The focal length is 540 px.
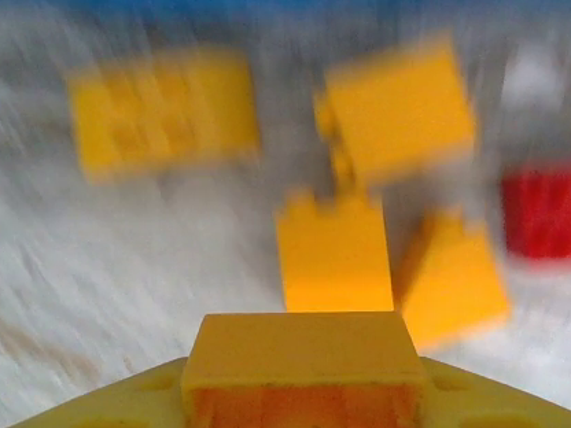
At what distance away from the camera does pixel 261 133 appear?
0.189m

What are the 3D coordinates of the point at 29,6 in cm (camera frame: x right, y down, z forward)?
(-9.2, -7.5, 19.0)

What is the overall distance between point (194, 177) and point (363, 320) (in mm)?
119

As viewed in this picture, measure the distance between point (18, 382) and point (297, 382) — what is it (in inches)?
6.47

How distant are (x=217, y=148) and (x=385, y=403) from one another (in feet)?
0.378

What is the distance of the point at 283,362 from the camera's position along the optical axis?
0.243ft

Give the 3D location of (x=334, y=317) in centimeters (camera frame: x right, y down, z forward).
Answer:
(0.8, 1.6, 8.5)

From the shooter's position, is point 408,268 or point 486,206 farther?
point 486,206

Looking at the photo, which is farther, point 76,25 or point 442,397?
point 76,25

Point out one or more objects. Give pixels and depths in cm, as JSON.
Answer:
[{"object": "orange-yellow brick", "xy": [304, 358], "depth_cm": 7.5}]

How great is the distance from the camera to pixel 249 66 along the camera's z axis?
0.613ft

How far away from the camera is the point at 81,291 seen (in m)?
0.195

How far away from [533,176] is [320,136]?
2.78 inches

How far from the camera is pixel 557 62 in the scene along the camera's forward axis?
7.22 inches

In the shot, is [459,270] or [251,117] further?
[251,117]

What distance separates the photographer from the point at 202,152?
0.172 meters

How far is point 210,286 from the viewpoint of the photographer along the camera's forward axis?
0.631ft

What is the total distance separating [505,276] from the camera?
0.616ft
